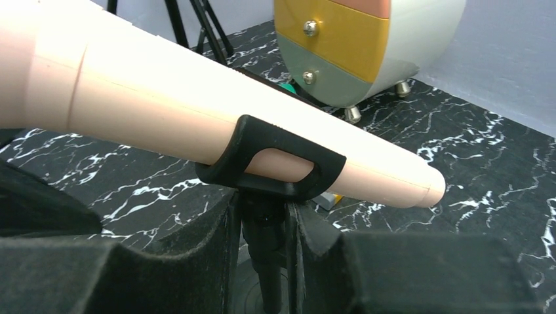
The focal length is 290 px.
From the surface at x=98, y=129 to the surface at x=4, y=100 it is 0.7 inches.
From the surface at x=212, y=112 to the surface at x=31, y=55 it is 1.6 inches.
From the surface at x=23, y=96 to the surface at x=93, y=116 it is 0.5 inches.
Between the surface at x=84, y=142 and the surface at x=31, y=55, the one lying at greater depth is the surface at x=84, y=142.
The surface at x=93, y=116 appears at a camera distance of 2.7 inches.
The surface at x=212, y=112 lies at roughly 3.2 inches from the camera.
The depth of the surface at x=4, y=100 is 2.4 inches.
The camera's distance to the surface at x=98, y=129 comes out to 2.9 inches.
